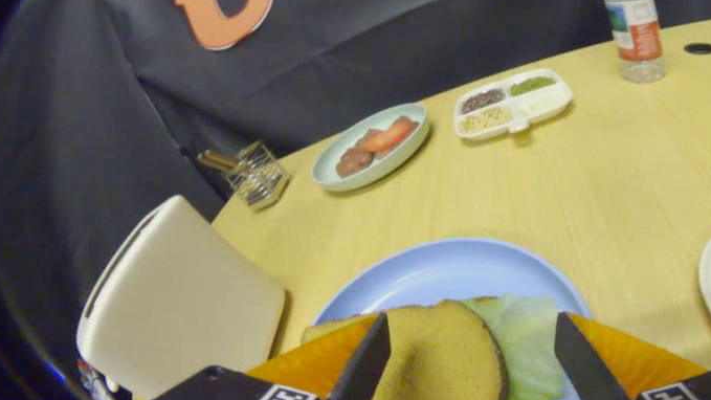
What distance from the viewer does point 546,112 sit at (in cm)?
33.5

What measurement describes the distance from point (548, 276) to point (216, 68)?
959 mm

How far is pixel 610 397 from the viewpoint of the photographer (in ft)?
0.198

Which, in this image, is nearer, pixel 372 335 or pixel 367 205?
pixel 372 335

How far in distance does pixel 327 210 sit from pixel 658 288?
39.0 cm

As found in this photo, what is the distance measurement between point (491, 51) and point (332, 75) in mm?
374

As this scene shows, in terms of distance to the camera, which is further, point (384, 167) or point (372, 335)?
point (384, 167)

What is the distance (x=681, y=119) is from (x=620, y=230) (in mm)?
182

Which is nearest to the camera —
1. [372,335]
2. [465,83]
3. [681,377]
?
[681,377]

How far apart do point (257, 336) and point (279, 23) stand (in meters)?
0.760

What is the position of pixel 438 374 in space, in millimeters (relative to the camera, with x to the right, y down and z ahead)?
(33, 104, 149)

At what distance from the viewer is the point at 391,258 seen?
0.263 metres

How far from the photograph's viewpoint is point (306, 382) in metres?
0.096

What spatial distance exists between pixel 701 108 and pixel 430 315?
0.360 metres

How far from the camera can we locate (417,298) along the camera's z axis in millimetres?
234

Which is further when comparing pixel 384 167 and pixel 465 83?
pixel 465 83

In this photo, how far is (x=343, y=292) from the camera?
26.0 centimetres

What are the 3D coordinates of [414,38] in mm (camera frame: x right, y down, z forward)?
(102, -400, 650)

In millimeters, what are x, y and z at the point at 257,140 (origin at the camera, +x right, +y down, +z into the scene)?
(-294, -180, 932)

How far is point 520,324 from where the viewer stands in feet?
0.522

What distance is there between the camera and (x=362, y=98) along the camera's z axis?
2.543 ft

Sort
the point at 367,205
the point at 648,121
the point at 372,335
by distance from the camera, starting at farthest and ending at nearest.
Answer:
the point at 367,205
the point at 648,121
the point at 372,335

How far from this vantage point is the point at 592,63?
0.399 meters
